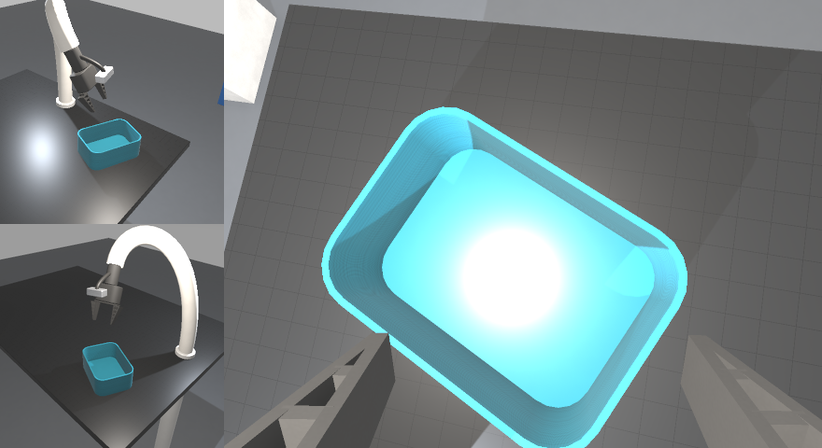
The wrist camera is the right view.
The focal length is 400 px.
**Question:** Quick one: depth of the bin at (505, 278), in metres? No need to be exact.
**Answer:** About 0.33 metres

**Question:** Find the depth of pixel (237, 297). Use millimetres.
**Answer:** About 365 millimetres

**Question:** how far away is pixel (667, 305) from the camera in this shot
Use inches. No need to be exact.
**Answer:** About 10 inches

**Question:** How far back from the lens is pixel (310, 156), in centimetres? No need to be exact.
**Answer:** About 37 centimetres

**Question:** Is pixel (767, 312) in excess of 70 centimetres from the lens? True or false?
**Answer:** False

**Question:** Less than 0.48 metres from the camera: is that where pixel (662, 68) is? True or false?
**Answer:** True

